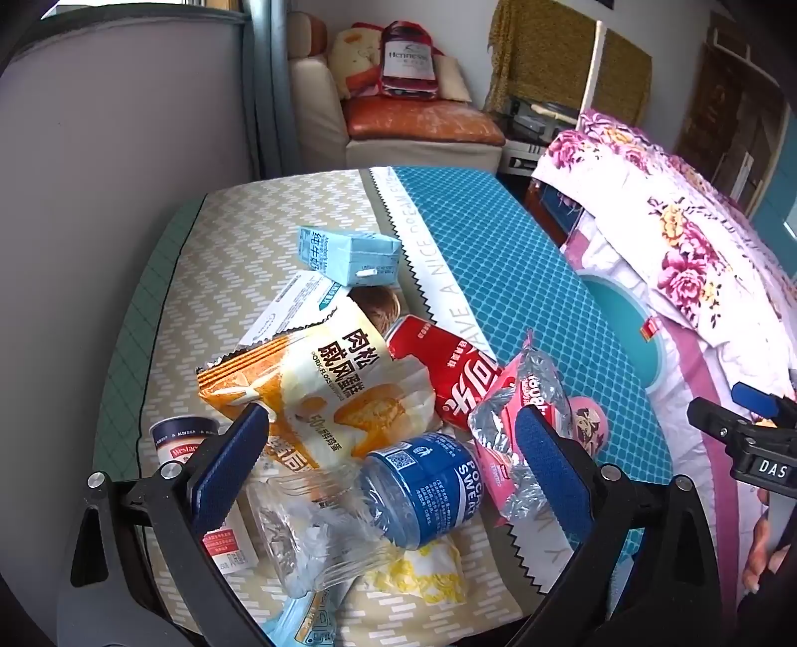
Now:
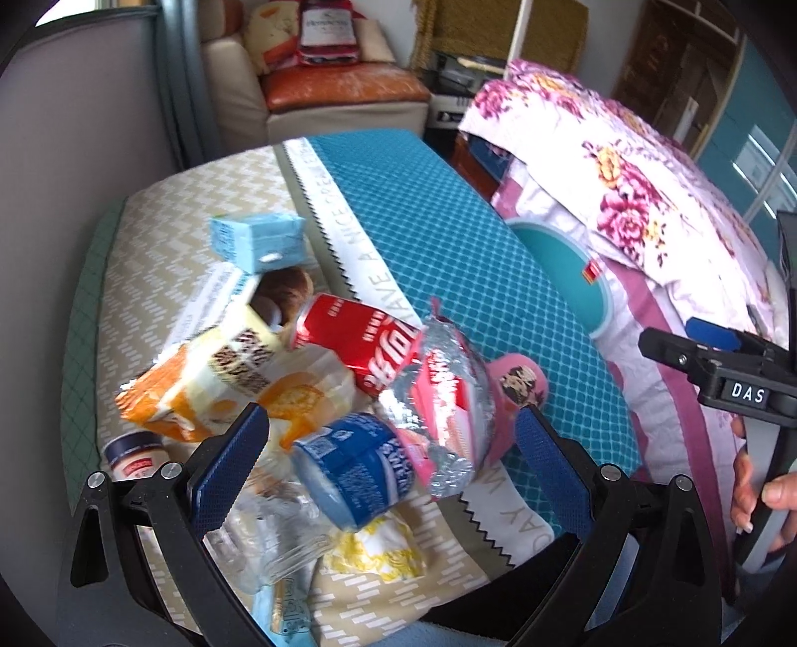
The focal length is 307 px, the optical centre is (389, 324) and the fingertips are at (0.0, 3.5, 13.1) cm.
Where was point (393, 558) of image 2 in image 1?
[441, 581]
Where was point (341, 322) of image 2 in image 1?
[428, 345]
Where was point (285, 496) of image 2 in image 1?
[343, 507]
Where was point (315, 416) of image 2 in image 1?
[391, 431]
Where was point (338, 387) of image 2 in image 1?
[420, 406]
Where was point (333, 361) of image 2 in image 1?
[424, 378]
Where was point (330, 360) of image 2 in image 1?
[422, 377]
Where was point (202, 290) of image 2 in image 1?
[286, 293]
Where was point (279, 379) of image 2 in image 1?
[372, 387]
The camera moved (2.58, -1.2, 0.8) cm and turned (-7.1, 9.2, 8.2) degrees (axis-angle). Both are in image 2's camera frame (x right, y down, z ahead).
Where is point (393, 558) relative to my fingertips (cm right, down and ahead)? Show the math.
Match in image 1: (441, 581)
Lens distortion: too large to triangulate
Depth by eye ≈ 14.9 cm
Right of the camera ≈ 0.2 cm
Down from the camera ≈ 14.5 cm
From the fingertips = (right, down, depth) − fingertips = (0.2, 14.5, 14.9) − (0.0, 3.5, 13.1) = (0.2, 11.0, 1.8) cm
Between the fingers? no
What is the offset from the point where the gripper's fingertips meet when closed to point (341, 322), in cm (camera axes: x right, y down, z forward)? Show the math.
Match in image 1: (428, 345)
Lens distortion: small
Without the rotation = (428, 345) rotated by (7.1, -9.2, -8.2) degrees = (378, 305)
Parallax in x = 378 − 341 = 37 px
Pixels from centre = 378 − 389 = -11 px
Depth = (focal length × move right − pixels from centre × move ahead) ÷ parallax = (307 × 2.58 − (-11) × 0.8) ÷ 37 = (792.06 − (-8.8)) ÷ 37 = 800.86 ÷ 37 = 21.6 cm
Right of the camera = (x − centre x) × depth ÷ focal length = (341 − 389) × 21.6 ÷ 307 = -3.4 cm
Down from the camera = (y − centre y) × depth ÷ focal length = (322 − 324) × 21.6 ÷ 307 = -0.1 cm
From the fingertips = (right, down, depth) − fingertips = (-3.4, -0.1, 21.6) − (0.0, 3.5, 13.1) = (-3.4, -3.6, 8.5) cm
Between the fingers? no
